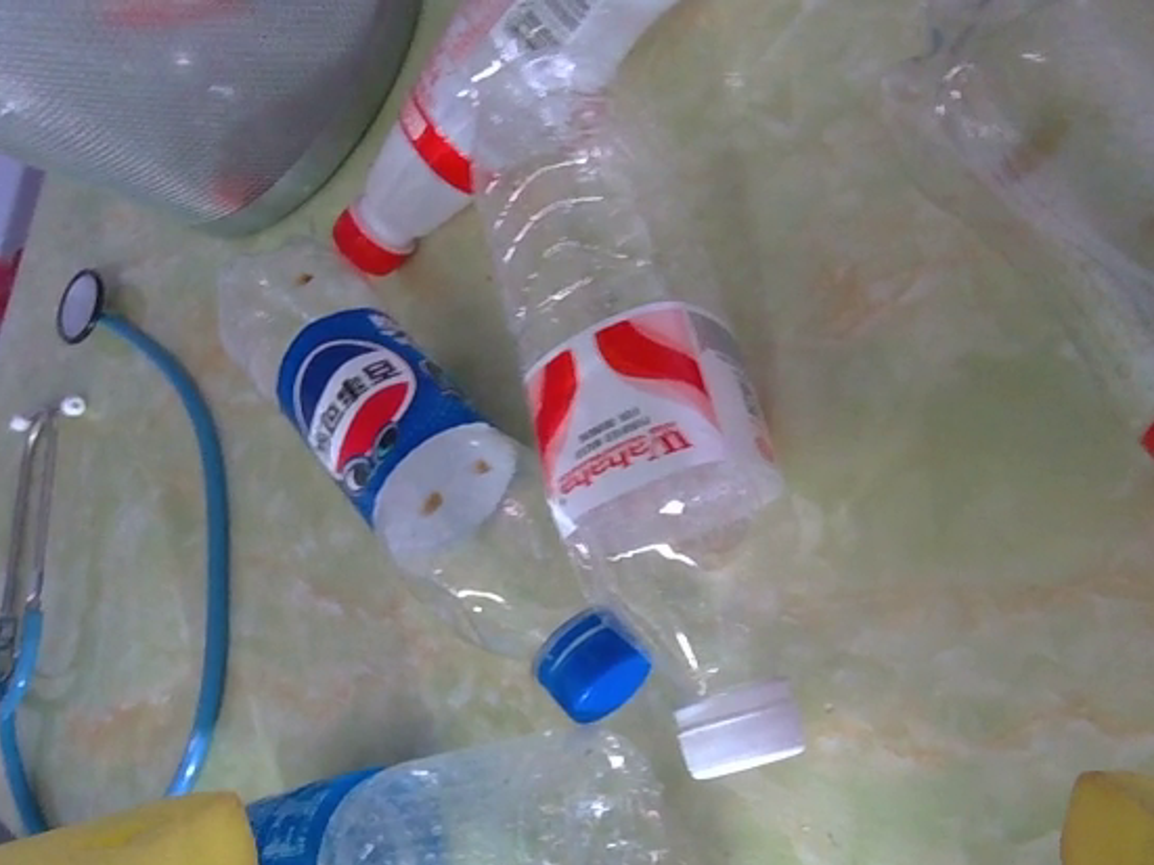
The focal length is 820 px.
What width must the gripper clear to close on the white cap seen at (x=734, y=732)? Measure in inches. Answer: 0.7
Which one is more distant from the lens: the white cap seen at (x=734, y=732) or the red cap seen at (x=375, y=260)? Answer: red cap
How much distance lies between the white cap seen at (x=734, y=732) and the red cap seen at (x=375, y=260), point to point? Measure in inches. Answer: 10.0
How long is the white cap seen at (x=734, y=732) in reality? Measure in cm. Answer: 3.2
